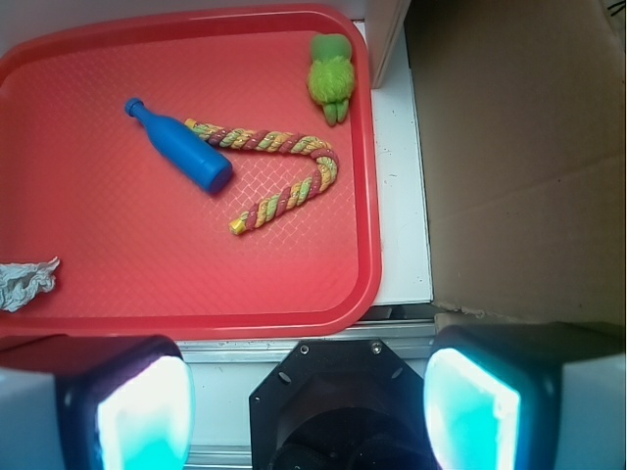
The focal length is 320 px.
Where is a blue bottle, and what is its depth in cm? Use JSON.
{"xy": [181, 148], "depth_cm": 26.9}
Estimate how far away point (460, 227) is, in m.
0.23
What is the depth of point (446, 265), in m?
0.26
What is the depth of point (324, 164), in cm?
28.0
